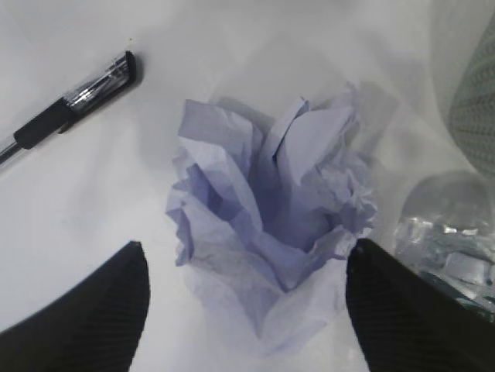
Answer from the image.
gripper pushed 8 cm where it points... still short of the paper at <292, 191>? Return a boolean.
false
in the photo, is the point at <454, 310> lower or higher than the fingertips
lower
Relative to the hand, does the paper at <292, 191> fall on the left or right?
right
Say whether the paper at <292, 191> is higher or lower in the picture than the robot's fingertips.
higher
